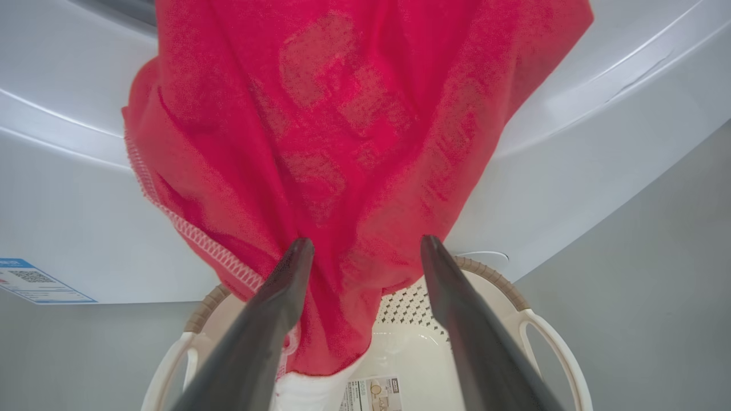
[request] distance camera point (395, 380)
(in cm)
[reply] 33.4
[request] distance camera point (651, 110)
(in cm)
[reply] 18.3
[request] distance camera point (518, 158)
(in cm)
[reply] 22.5
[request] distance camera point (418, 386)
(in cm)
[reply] 32.7
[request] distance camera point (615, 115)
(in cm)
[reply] 18.8
